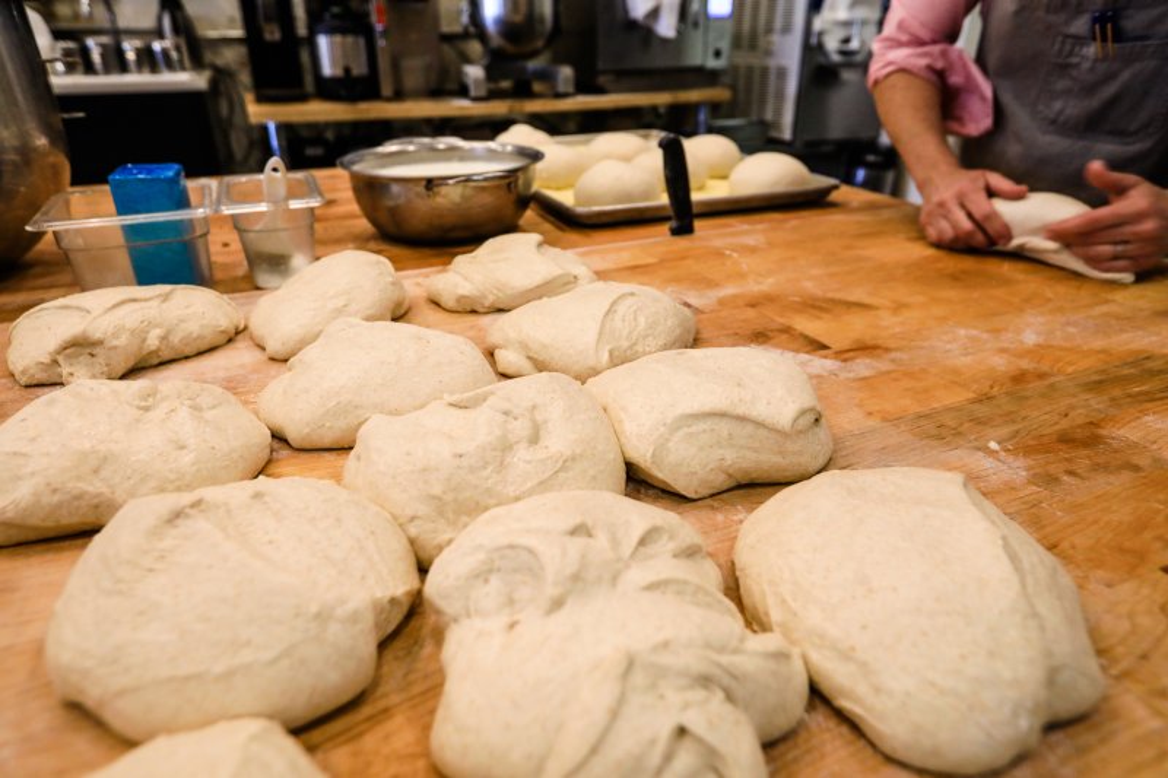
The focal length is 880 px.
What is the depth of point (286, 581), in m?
0.539
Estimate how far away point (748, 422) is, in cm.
67.9
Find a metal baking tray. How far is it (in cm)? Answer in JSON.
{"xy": [701, 203], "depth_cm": 122.1}
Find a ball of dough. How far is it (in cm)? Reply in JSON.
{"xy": [229, 606], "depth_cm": 52.7}
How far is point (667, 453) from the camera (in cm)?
67.1
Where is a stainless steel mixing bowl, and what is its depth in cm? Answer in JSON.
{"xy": [441, 190], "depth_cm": 103.7}
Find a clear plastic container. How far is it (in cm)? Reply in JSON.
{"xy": [108, 237], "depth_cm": 89.5}
